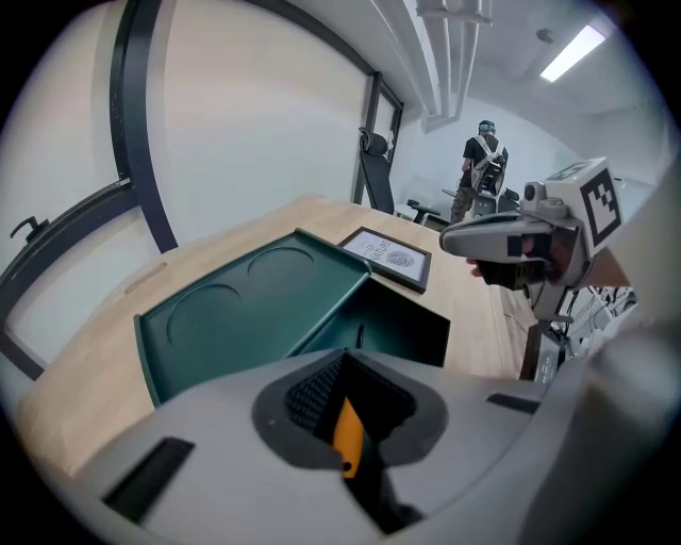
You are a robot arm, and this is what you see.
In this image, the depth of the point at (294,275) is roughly 18 cm.
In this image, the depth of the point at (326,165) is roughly 109 cm.
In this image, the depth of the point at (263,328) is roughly 13 cm.
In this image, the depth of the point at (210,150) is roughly 44 cm.
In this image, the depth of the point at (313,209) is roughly 54 cm.
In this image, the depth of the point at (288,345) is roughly 12 cm.
